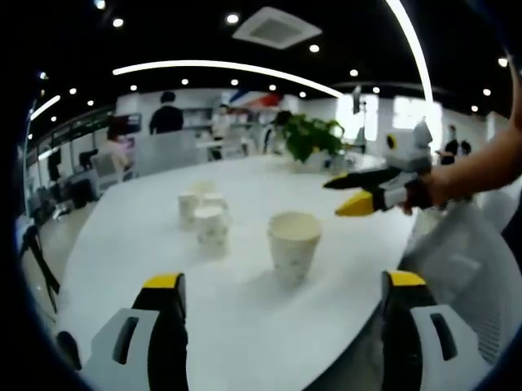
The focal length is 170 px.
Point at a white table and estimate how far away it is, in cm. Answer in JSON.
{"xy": [147, 236], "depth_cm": 31.7}
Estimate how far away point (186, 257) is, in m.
0.275
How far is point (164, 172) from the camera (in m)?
0.932
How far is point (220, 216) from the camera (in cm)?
27.1
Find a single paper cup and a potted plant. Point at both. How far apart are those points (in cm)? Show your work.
Single paper cup: pixel (294, 244), depth ≈ 19.4 cm
Potted plant: pixel (312, 137), depth ≈ 76.8 cm
Offset across the image ≈ 37.5 cm
Depth offset = 76.8 - 19.4 = 57.4 cm
Total distance = √(offset across the image² + depth offset²) = √(37.5² + 57.4²) = 68.6 cm
